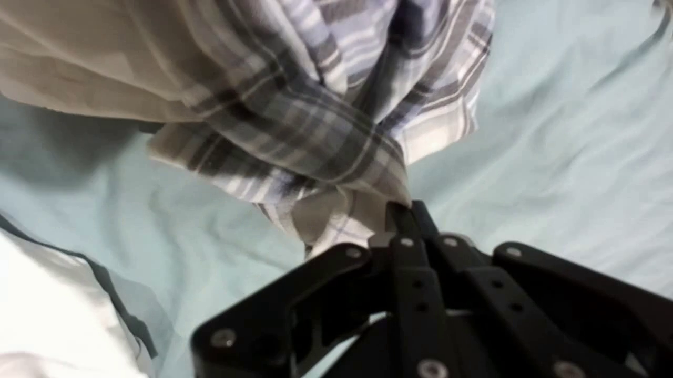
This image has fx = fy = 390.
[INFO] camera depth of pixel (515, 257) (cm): 11.7
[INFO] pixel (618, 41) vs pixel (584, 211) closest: pixel (618, 41)
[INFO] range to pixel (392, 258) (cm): 11.9
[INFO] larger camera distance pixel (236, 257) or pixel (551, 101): pixel (551, 101)
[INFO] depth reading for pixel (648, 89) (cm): 39.1
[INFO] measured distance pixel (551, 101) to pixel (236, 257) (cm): 29.7
